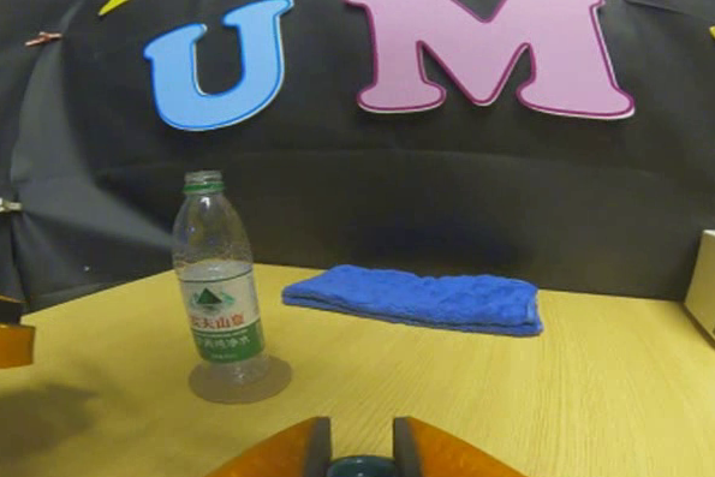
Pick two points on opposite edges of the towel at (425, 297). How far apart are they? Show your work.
Actual size ≈ 34.6 cm
Endpoints: (289, 285), (536, 308)
Apparent size = √((536 − 289)² + (308 − 285)²) = 248 px
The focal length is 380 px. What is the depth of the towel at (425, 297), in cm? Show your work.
Distance = focal length × actual size ÷ apparent size = 380 × 34.6 ÷ 248 = 53.0 cm
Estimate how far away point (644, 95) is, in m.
0.345
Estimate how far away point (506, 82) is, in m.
0.422
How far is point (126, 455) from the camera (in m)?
0.223
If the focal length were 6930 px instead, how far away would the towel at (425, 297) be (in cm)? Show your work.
Distance = focal length × actual size ÷ apparent size = 6930 × 34.6 ÷ 248 = 966.8 cm
